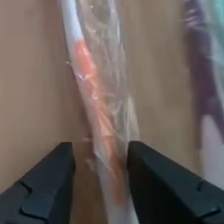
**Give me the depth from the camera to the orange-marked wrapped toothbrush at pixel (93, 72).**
Roughly 10 centimetres.

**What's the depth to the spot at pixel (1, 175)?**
Roughly 10 centimetres.

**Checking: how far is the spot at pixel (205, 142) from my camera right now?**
Roughly 10 centimetres.

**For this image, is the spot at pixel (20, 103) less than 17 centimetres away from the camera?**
Yes.

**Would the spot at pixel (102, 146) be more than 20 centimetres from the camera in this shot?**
No.

